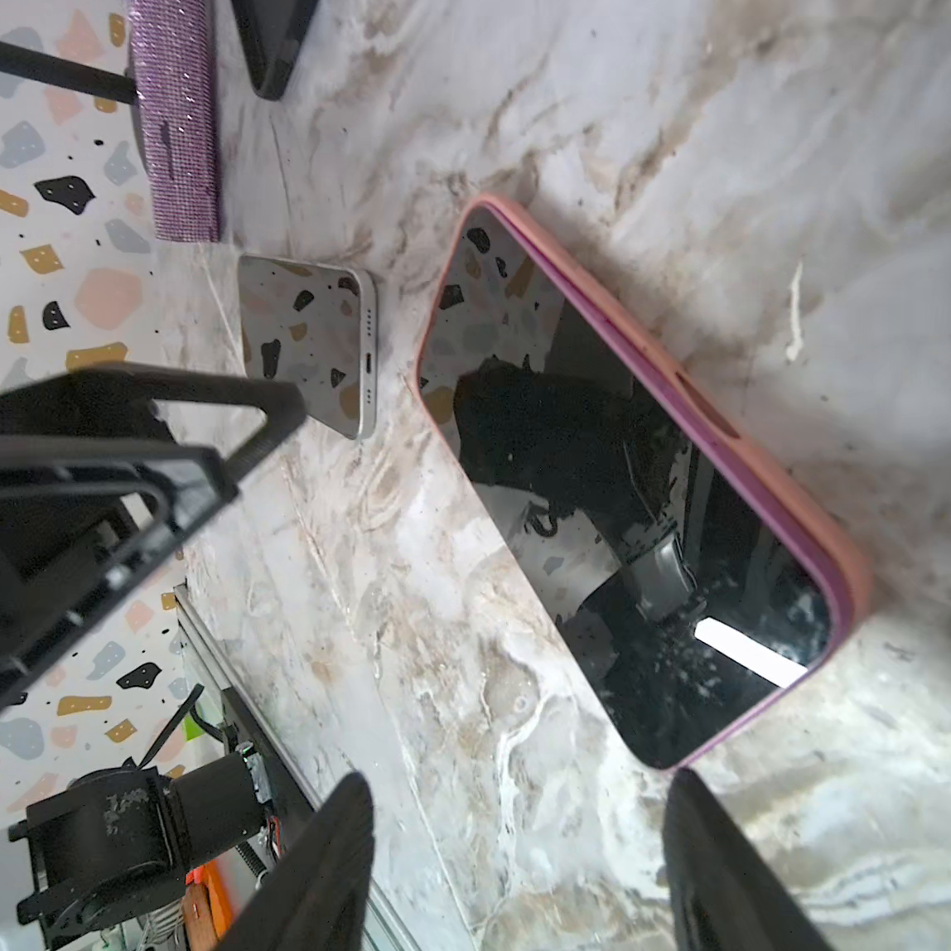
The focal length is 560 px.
Quick one, camera's view: which side of the dark phone at (273, 39) is farther from the gripper, left or right?
Answer: Left
To tow the pink case at (787, 509) closer to the centre of the photo, which side of it should the rope be tied to, left or right?
Answer: Left
